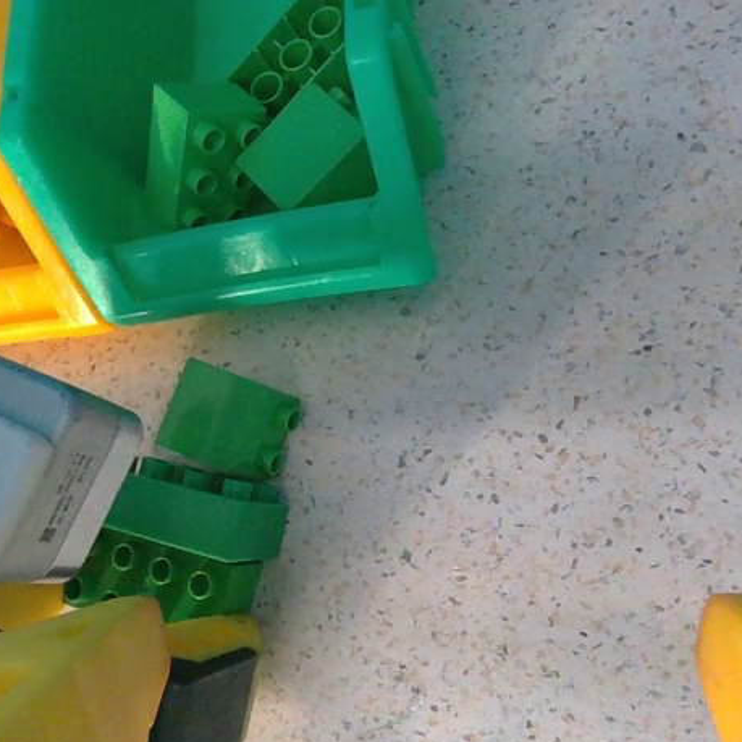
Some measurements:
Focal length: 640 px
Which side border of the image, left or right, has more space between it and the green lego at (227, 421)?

right

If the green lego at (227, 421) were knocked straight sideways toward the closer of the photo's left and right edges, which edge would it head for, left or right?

left

